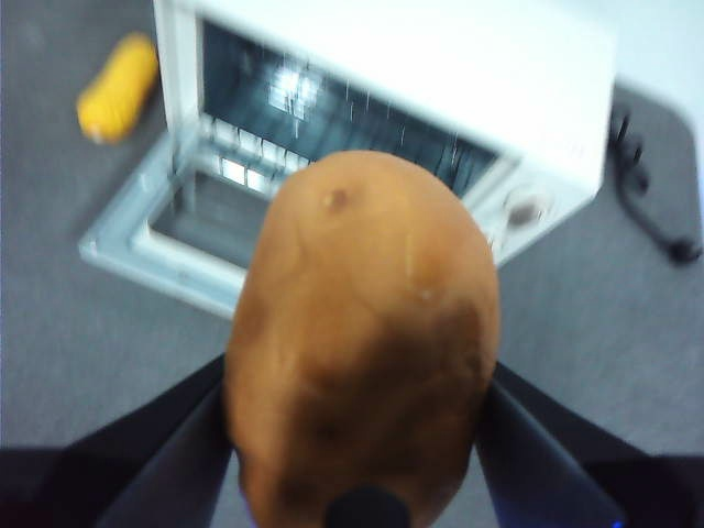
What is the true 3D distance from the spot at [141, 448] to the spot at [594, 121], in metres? Somewhere around 0.423 m.
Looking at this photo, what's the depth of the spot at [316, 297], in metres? Roughly 0.085 m.
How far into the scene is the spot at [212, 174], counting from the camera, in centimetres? Roughly 51.3 cm from the viewpoint.
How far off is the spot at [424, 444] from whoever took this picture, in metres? Its depth is about 0.091 m.
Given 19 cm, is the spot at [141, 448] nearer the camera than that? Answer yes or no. yes
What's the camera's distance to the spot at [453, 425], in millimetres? It's 93 mm away.
